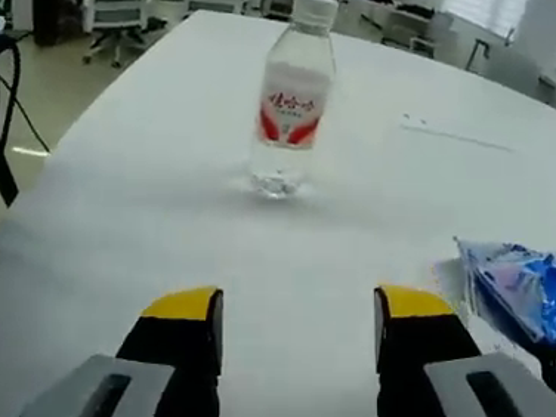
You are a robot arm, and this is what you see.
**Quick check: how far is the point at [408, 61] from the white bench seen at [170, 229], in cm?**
86.7 cm or so.

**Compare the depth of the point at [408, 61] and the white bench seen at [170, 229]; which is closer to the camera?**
The white bench seen at [170, 229] is closer to the camera.

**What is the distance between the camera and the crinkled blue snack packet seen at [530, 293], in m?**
I'd say 0.182 m.

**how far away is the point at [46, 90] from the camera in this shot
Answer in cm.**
It's roughly 177.8 cm from the lens.

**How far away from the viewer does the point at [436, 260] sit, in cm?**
Close to 27.3 cm.

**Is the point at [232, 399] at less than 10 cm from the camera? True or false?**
false

